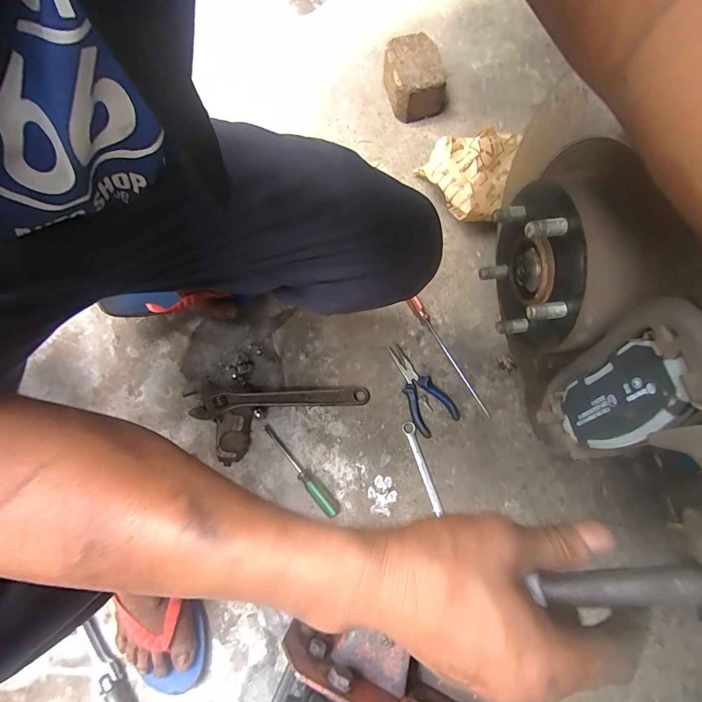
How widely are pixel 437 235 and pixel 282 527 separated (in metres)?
0.33

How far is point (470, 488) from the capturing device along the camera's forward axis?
1.974 feet

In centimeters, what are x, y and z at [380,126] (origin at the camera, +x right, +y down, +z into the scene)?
(6.4, -49.0, 84.1)

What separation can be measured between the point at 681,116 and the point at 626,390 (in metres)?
0.16

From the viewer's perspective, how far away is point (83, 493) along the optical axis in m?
0.18

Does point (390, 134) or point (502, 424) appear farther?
point (390, 134)

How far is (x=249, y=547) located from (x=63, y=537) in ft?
0.27

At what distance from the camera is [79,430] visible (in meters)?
0.20

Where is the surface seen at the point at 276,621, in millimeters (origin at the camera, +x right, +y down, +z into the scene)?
(-107, 389, 553)

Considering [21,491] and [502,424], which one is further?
[502,424]

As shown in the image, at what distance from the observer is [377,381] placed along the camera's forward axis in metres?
0.66

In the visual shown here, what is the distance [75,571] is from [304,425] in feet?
1.53

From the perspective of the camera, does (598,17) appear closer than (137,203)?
Yes

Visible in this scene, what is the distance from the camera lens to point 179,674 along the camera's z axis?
0.52m

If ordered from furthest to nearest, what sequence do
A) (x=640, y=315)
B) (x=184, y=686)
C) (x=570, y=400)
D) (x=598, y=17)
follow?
(x=184, y=686)
(x=570, y=400)
(x=640, y=315)
(x=598, y=17)

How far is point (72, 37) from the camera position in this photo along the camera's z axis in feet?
0.59

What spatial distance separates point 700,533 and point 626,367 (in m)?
0.10

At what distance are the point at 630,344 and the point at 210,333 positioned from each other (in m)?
0.62

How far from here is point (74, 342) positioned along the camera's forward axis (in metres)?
0.69

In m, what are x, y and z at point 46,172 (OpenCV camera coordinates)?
(-0.194, -0.113, 0.245)

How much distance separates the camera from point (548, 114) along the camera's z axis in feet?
1.07

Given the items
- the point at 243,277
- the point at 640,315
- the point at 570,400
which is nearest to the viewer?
the point at 640,315

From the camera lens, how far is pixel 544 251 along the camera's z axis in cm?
29.1
